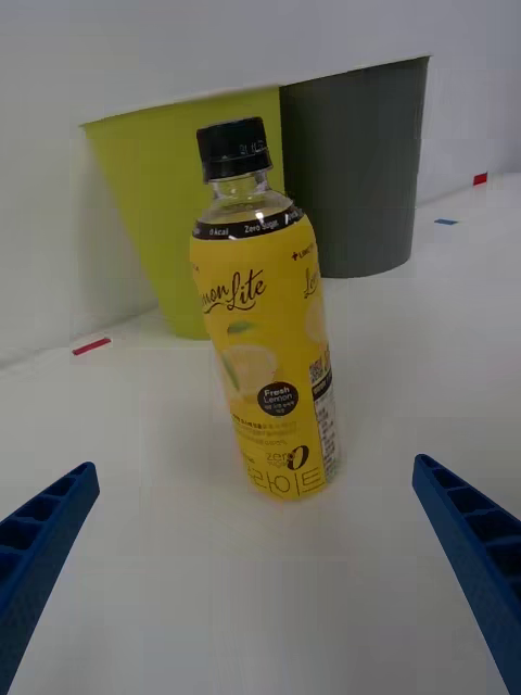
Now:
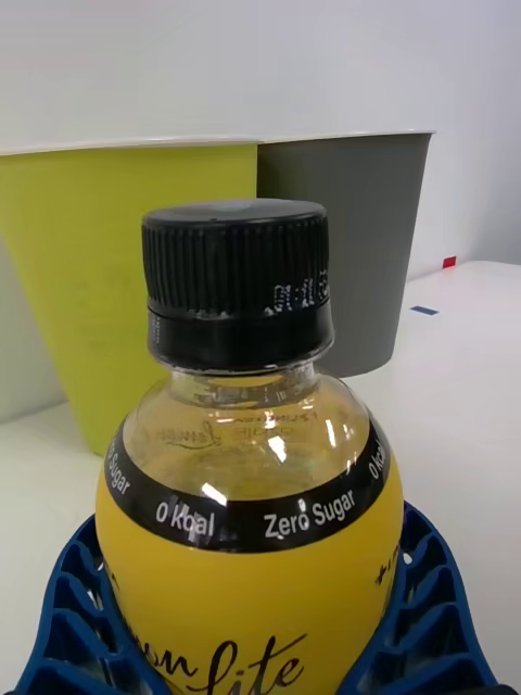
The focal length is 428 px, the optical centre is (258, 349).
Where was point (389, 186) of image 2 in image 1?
[389, 108]
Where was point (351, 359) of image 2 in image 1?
[371, 261]
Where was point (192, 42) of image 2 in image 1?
[223, 5]
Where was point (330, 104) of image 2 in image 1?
[348, 39]
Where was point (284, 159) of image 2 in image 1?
[302, 96]
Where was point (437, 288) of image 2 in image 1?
[464, 202]
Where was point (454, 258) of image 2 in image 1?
[485, 175]
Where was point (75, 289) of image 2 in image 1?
[157, 209]
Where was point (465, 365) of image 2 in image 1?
[471, 259]
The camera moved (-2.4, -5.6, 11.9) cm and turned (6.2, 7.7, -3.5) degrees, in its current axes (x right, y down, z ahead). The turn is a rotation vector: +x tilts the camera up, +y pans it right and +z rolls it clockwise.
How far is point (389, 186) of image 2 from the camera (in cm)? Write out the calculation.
Match in image 1: (389, 108)
Lens distortion: small
Corrected for the turn = (389, 108) rotated by (-6.2, -7.7, 3.5) degrees = (335, 178)
Shift in x = 335 - 389 = -54 px
Pixels from centre = 335 - 258 = 77 px
Depth = (focal length × move right - pixels from centre × move ahead) / shift = (428 × (-2.4) - 77 × 11.9) / (-54) = (-1027.2 - 916.3) / (-54) = -1943.5 / (-54) = 36.0 cm
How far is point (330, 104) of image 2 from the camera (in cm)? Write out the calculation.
Match in image 1: (348, 39)
Lens distortion: small
Corrected for the turn = (348, 39) rotated by (-6.2, -7.7, 3.5) degrees = (301, 114)
Shift in x = 301 - 330 = -29 px
Pixels from centre = 301 - 258 = 43 px
Depth = (focal length × move right - pixels from centre × move ahead) / shift = (428 × (-2.4) - 43 × 11.9) / (-29) = (-1027.2 - 511.7) / (-29) = -1538.9 / (-29) = 53.1 cm
